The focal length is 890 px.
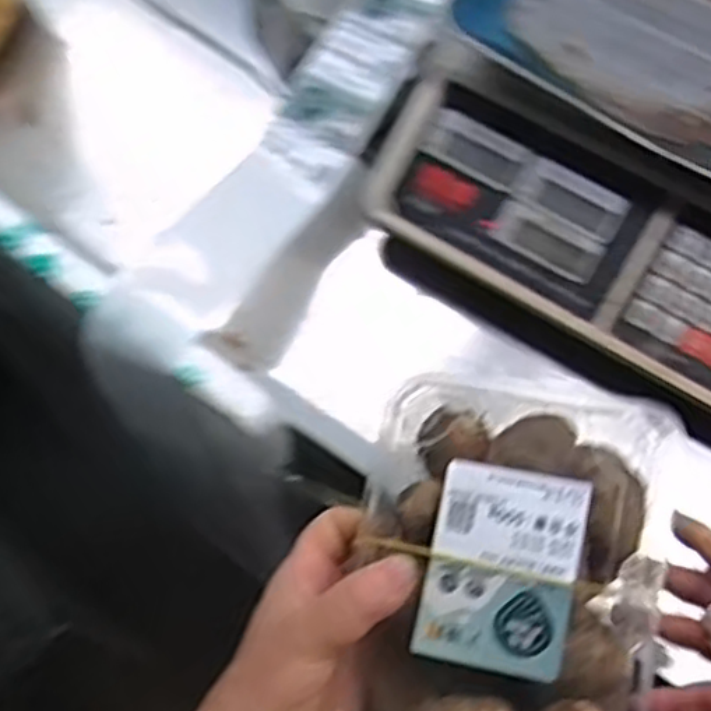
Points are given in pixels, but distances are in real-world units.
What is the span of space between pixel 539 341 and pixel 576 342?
0.98 inches

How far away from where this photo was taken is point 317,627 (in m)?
0.356

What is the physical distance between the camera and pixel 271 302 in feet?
2.066

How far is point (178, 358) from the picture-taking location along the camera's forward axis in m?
0.521

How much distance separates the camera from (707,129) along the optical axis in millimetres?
519

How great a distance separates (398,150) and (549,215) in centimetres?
11.0

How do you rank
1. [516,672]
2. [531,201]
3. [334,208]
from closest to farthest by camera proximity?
[516,672]
[531,201]
[334,208]

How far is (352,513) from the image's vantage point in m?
0.412

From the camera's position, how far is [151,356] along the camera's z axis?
1.716 ft

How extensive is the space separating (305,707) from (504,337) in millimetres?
300

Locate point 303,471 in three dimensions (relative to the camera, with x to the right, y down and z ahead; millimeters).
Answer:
(-32, 74, 567)

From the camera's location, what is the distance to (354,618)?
35.3 cm

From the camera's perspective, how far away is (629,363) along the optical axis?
53.2 centimetres

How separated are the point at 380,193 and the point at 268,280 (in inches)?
3.78

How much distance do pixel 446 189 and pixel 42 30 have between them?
0.358m

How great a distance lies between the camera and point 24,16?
71.9 centimetres

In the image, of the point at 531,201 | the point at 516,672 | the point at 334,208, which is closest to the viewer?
the point at 516,672

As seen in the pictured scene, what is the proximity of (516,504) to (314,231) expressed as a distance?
30.9cm

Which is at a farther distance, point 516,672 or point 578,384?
point 578,384

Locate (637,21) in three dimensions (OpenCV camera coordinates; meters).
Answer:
(0.177, -0.208, 0.558)

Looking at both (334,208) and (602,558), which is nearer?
(602,558)

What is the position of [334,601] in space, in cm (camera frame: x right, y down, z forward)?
(-0.8, 10.0, 35.9)

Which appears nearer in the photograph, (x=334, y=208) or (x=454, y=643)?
(x=454, y=643)
